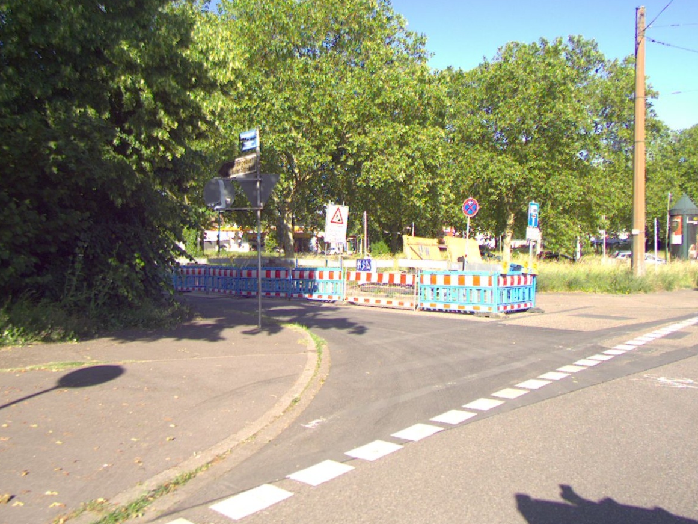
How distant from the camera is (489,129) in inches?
1800

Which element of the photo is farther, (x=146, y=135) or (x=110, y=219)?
(x=110, y=219)

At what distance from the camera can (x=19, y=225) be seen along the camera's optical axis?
28.0ft

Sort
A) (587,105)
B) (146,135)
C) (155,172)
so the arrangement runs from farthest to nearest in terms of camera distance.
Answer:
(587,105), (155,172), (146,135)

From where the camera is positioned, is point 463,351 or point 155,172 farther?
point 155,172

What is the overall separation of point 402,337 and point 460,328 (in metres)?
2.00

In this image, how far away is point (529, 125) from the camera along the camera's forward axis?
46350 mm

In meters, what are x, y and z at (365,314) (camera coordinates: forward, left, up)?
(14.89, -0.36, -1.24)

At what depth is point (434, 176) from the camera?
34187mm

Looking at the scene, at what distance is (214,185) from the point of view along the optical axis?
10782 mm

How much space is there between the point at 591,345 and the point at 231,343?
593 cm

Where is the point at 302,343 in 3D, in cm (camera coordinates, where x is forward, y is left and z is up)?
(978, 78, -128)

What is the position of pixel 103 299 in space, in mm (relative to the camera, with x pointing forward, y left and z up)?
(9963, 4305, -643)

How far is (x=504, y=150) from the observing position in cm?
5037

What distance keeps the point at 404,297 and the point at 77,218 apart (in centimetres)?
1268

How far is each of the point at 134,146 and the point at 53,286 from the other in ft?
10.6

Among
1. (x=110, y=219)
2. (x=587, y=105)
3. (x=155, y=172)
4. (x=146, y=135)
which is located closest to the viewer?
(x=146, y=135)

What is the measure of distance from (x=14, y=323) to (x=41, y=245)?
211 centimetres

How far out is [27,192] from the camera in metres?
9.08

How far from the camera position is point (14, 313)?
8125 mm

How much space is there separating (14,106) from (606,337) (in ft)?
36.9

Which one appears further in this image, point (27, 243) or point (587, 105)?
point (587, 105)

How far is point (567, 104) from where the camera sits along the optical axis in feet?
136
